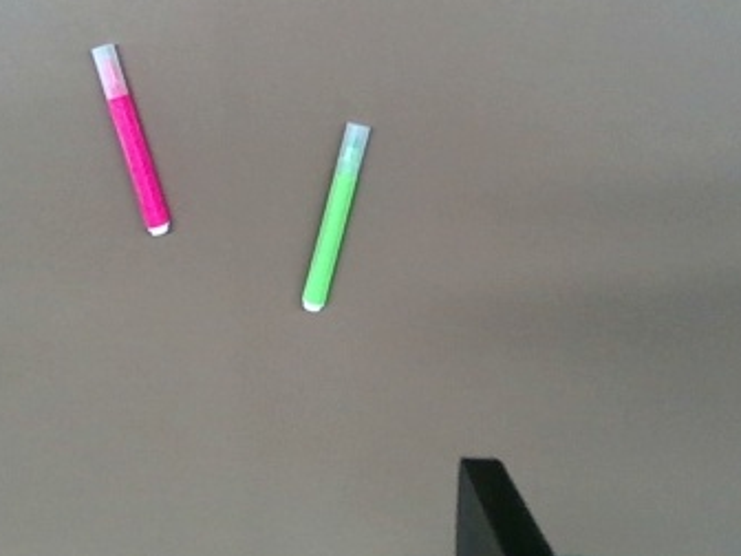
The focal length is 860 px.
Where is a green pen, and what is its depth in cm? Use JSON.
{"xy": [358, 133], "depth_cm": 56.6}
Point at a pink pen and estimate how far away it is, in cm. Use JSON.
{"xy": [106, 60], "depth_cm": 56.6}
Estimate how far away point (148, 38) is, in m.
0.569
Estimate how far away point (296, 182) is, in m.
0.580
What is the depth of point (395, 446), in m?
0.608
